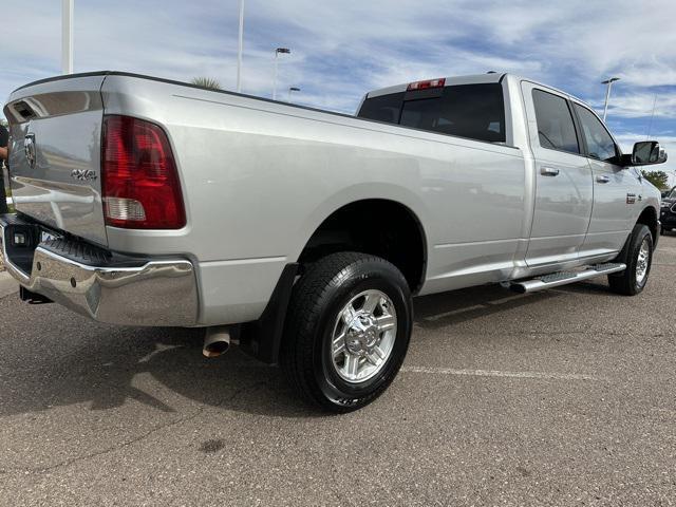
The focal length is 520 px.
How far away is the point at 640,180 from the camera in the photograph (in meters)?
5.61

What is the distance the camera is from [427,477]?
2.21 m

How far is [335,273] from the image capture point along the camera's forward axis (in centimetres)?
250

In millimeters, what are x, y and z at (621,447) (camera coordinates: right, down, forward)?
(1368, 935, 2523)

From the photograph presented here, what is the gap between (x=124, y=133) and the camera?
1942 mm

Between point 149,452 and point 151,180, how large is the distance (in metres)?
1.22

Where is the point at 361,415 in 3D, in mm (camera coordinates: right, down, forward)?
(125, 850, 2742)

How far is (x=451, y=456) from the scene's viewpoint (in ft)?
7.81

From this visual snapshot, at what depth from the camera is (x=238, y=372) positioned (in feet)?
10.6

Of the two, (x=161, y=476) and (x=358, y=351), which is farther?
(x=358, y=351)

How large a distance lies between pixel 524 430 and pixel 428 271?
1011 mm

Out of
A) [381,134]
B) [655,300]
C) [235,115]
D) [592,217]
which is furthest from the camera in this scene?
[655,300]

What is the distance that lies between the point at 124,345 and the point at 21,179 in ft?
4.10

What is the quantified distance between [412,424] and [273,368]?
1.02 m

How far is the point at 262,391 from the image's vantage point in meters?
2.95

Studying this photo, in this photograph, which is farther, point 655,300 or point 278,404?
point 655,300

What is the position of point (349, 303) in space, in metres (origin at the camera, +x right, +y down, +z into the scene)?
(0.06, 0.25, 2.60)

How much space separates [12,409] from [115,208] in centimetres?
139

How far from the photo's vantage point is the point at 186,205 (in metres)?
2.00

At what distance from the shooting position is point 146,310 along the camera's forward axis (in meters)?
2.06

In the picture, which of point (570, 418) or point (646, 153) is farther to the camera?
point (646, 153)

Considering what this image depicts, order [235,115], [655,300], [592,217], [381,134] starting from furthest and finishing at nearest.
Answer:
[655,300], [592,217], [381,134], [235,115]

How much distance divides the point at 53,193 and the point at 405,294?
1829 mm
